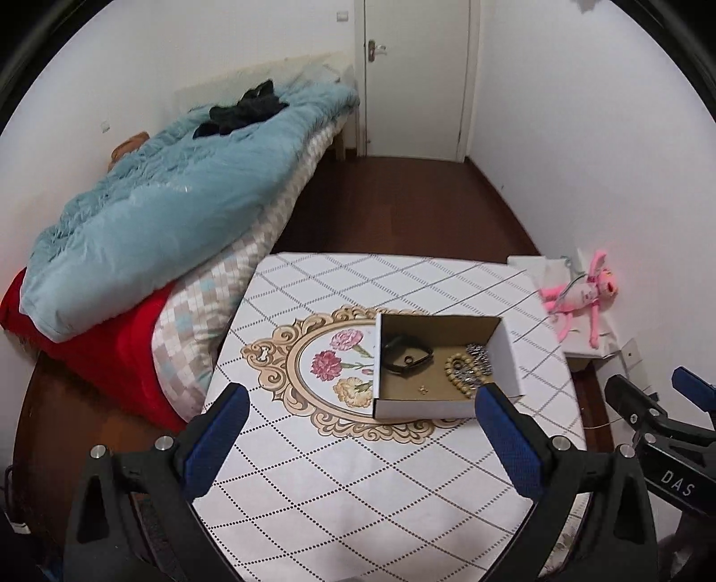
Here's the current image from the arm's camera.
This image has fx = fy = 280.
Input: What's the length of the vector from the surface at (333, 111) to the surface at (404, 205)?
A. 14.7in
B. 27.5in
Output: B.
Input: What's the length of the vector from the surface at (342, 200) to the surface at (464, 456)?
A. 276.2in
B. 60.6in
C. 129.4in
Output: B.
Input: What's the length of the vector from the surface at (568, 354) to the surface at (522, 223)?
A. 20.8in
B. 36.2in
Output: B.
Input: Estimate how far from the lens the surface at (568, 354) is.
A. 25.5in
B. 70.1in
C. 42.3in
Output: A.
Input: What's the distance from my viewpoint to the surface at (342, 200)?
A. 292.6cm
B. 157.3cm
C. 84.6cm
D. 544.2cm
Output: B.
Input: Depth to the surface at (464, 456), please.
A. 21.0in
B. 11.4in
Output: B.
